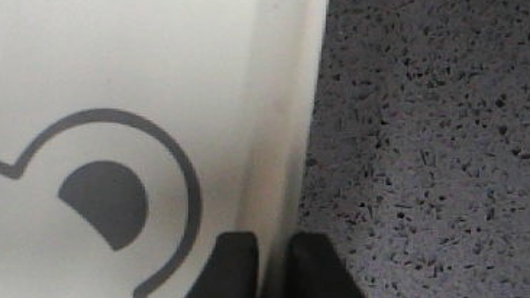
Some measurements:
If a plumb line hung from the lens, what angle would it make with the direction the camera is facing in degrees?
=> 6 degrees
